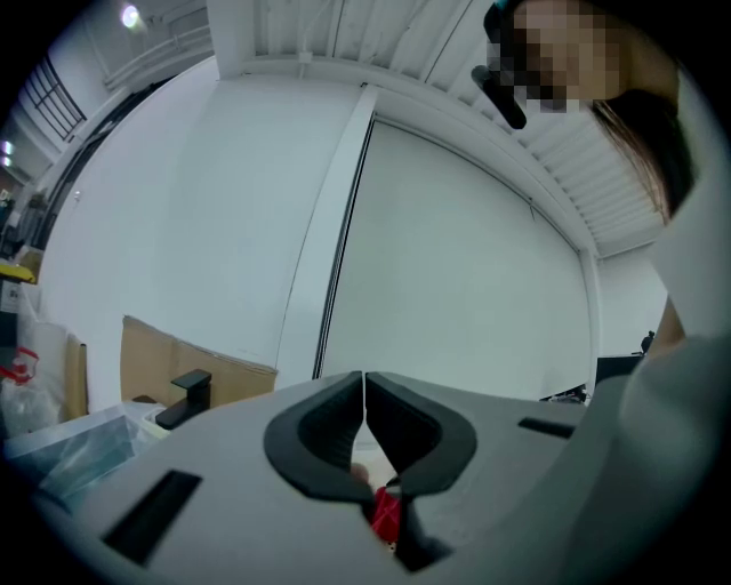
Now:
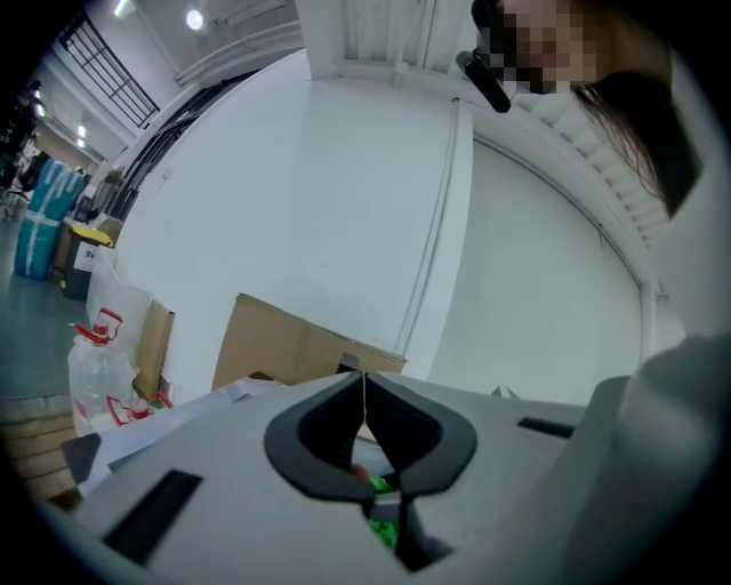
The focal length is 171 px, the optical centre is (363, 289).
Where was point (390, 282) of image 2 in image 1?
[253, 282]
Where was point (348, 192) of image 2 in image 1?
[220, 190]
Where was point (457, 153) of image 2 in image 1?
[349, 134]
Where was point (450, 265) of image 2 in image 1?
[323, 252]
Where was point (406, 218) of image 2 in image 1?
[276, 208]
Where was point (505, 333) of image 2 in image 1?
[426, 321]
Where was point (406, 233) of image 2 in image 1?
[274, 224]
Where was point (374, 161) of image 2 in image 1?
[253, 154]
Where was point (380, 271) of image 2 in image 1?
[243, 271]
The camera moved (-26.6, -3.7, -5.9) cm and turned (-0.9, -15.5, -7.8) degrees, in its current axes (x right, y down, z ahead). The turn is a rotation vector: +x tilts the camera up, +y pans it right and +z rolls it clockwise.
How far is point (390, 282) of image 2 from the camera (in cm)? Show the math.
Match in image 1: (253, 282)
Lens distortion: too large to triangulate
Depth by eye ≈ 56.6 cm
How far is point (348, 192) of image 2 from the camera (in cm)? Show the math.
Match in image 1: (220, 190)
Lens distortion: too large to triangulate
Depth by eye ≈ 63.6 cm
